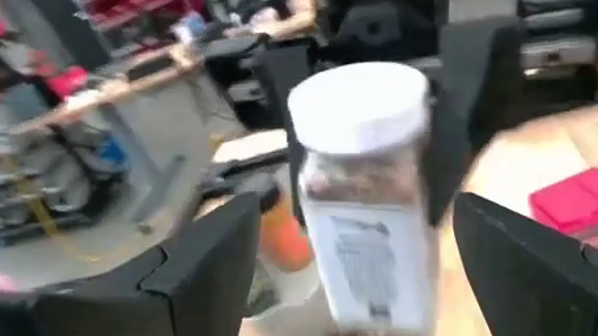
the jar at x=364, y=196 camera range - 136 millimetres
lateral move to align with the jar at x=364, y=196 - right: 4 millimetres
